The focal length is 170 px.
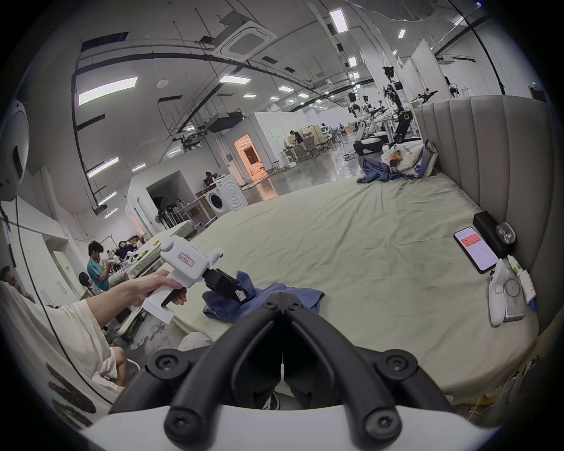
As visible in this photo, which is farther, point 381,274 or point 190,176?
point 190,176

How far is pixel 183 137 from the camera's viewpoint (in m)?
6.282

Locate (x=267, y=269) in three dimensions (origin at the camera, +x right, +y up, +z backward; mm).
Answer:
(-52, -153, -578)

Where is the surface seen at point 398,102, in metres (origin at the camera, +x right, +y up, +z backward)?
(1.623, 1.720, -1.507)

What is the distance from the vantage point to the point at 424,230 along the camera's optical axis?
372 mm

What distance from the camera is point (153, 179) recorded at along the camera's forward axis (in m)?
5.760

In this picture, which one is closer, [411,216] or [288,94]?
[411,216]

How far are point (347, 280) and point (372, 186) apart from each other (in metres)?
0.608

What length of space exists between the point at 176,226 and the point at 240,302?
2.431 meters

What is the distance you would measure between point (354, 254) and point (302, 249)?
19.7 centimetres

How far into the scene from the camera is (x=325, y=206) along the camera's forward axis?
818 millimetres

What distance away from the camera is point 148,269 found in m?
1.560

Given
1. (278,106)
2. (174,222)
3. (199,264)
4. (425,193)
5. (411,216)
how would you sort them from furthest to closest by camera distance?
1. (278,106)
2. (174,222)
3. (425,193)
4. (411,216)
5. (199,264)

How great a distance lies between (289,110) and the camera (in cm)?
678.4

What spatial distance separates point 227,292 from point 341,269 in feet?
0.977

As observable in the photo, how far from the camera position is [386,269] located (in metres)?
0.352

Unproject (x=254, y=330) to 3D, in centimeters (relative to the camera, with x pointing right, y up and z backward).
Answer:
(-1.3, -5.0, -6.9)

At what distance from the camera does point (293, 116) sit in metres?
6.921

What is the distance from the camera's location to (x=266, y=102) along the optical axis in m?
6.718

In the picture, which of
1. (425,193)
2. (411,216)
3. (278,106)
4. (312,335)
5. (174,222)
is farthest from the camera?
(278,106)

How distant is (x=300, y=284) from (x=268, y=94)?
28.863 ft

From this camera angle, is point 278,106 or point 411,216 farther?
point 278,106

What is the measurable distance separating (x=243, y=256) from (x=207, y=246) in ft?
1.589
